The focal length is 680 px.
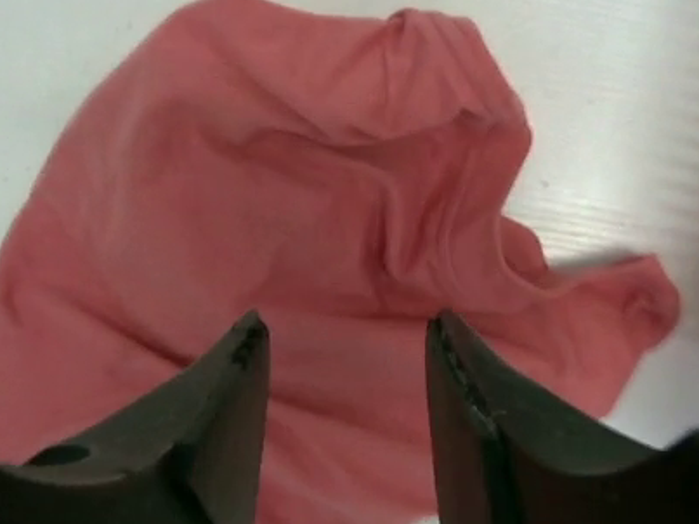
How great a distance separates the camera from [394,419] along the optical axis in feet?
1.098

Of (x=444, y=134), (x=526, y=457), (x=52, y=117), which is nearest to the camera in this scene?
(x=526, y=457)

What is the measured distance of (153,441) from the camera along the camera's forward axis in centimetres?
8.1

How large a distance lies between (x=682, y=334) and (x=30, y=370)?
32.6cm

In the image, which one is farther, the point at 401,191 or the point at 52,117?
the point at 52,117

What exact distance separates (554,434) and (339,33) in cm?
26.6

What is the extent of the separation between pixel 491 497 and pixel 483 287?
0.827 feet

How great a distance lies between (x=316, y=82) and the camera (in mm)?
303

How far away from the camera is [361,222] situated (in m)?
0.323

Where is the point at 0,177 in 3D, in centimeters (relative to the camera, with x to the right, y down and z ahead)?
(-19.1, -4.6, 36.9)

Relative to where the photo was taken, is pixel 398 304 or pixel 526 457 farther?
pixel 398 304

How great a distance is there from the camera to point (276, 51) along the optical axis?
309 millimetres

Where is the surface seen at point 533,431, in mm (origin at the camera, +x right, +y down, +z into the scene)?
(22, 20, 83)

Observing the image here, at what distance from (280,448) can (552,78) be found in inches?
8.73

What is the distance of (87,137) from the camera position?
1.127ft

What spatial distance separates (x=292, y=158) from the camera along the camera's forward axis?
322 millimetres

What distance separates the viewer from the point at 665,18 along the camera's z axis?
31.8 cm

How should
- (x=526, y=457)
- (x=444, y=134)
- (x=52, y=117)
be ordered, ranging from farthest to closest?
(x=52, y=117) → (x=444, y=134) → (x=526, y=457)

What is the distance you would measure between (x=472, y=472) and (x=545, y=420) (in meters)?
0.011

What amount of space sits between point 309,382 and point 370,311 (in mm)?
45

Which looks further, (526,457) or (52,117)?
(52,117)

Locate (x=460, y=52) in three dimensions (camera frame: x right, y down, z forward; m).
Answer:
(0.051, -0.097, 0.311)

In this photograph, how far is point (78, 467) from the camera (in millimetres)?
70
